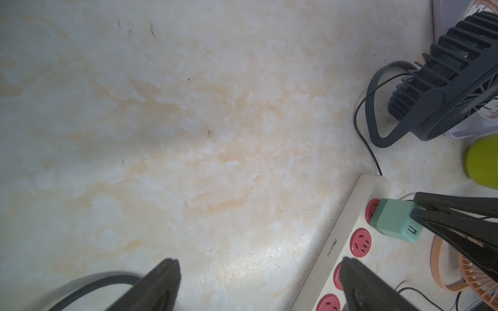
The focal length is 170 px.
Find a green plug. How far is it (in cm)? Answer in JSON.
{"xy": [393, 223], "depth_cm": 20.8}
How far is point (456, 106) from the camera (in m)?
0.183
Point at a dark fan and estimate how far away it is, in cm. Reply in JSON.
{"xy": [444, 80], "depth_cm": 18.4}
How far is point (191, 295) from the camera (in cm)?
18.9
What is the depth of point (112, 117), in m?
0.164
